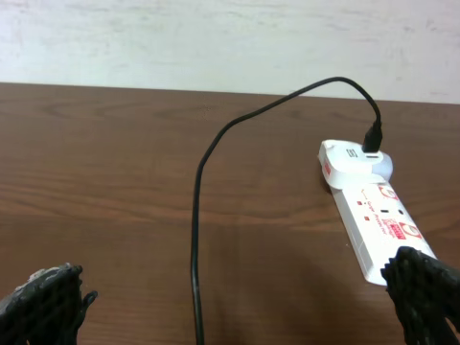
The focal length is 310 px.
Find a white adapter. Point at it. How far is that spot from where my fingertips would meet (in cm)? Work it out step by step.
Where the fingertips would meet: at (223, 285), depth ~ 9.5 cm
White adapter: at (379, 223), depth ~ 28.4 cm
Ahead = object depth - fingertip depth = 28.4 - 9.5 = 18.9 cm
Right of the fingertips ~ 14.2 cm
Down from the fingertips ~ 1.3 cm
Straight-line distance = sqrt(ahead**2 + right**2 + down**2) = sqrt(18.9**2 + 14.2**2 + 1.3**2) = 23.7 cm
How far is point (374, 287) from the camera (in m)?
0.26
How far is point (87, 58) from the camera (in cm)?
57.4
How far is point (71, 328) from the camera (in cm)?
8.8
